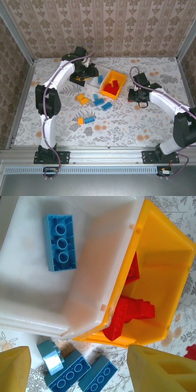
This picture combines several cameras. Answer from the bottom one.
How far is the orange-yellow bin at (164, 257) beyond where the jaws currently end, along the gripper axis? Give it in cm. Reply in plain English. The gripper's remaining advance to be level with the orange-yellow bin at (164, 257) is 17.7 centimeters.
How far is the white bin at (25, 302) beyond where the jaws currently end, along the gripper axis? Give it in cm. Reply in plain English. The gripper's remaining advance to be level with the white bin at (25, 302) is 10.8 centimeters.
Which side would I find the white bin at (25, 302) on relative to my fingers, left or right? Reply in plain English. In the photo, the white bin at (25, 302) is found to the left of the gripper.
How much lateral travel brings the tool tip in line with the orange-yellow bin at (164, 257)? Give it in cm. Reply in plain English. The left-right offset of the orange-yellow bin at (164, 257) with respect to the end effector is 13.5 centimeters to the right.
